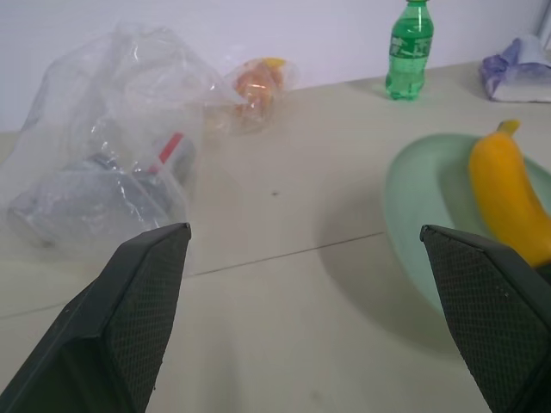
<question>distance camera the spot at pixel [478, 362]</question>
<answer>7.4 cm</answer>
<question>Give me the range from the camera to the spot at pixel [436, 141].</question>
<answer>28.3 cm</answer>
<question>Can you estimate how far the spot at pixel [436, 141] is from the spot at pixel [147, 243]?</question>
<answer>27.1 cm</answer>
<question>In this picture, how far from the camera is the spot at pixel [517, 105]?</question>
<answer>52.5 cm</answer>
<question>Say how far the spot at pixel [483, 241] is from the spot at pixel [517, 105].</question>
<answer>58.0 cm</answer>
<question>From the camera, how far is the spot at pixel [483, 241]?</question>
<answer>7.9 cm</answer>
